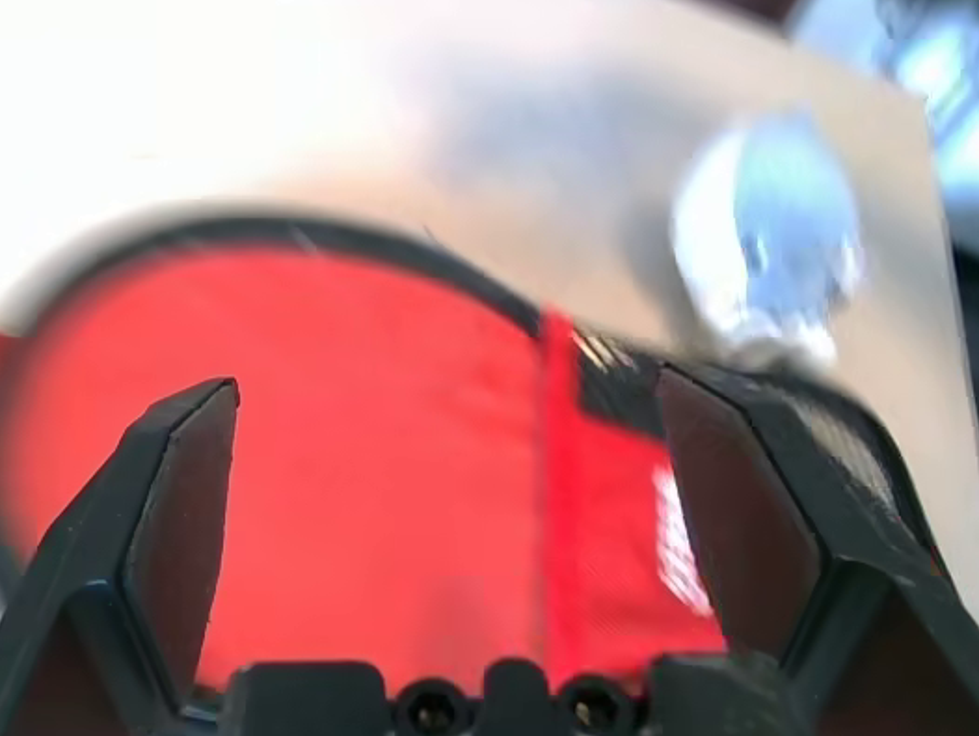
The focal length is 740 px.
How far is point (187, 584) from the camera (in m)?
0.09
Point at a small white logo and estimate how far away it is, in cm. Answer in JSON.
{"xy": [678, 563], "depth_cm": 19.9}
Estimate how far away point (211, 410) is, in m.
0.10
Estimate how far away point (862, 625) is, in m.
0.07
